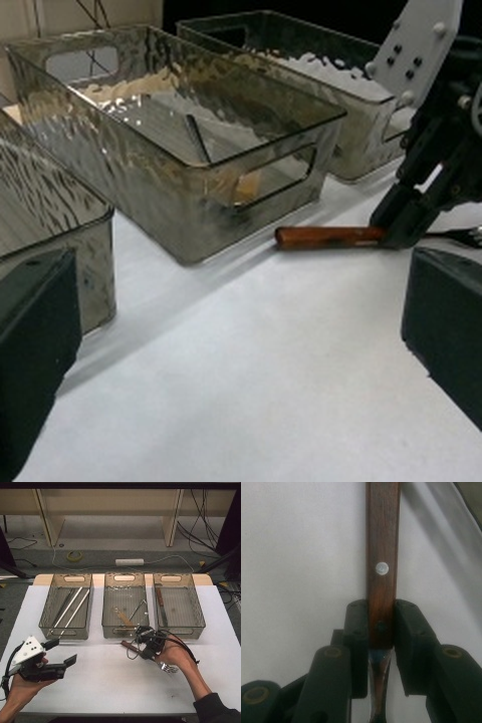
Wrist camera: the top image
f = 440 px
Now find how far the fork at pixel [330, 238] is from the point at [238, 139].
160 millimetres
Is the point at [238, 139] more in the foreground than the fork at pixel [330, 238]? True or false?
false
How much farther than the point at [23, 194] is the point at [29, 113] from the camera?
80 millimetres
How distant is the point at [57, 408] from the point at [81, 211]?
101 millimetres
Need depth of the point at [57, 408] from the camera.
202 millimetres
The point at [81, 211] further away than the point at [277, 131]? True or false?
false
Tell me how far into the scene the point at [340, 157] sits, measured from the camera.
392 millimetres
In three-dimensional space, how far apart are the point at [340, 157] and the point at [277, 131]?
60 millimetres
